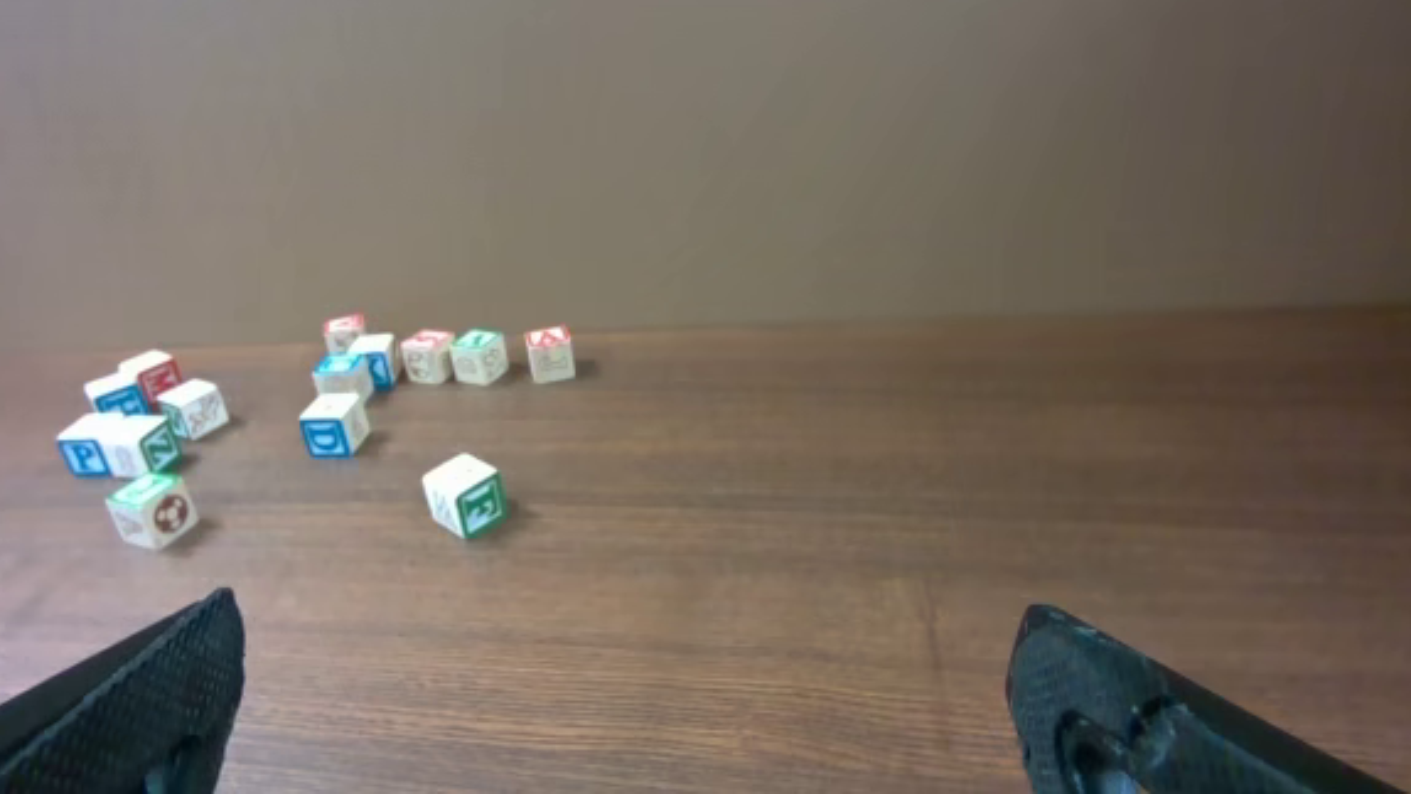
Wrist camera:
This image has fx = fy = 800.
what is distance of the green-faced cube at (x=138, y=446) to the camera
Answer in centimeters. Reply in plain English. Along the camera's viewing axis, the green-faced cube at (x=138, y=446) is 50.2 centimeters out.
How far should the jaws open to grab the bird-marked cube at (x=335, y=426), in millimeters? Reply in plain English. The physical width of the bird-marked cube at (x=335, y=426) comes out to 42 millimeters.
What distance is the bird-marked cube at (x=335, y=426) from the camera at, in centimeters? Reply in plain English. The estimated depth of the bird-marked cube at (x=335, y=426) from the camera is 50.6 centimeters.
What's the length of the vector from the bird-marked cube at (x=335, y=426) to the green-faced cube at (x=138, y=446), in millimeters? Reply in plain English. The distance of the bird-marked cube at (x=335, y=426) from the green-faced cube at (x=138, y=446) is about 125 millimeters.
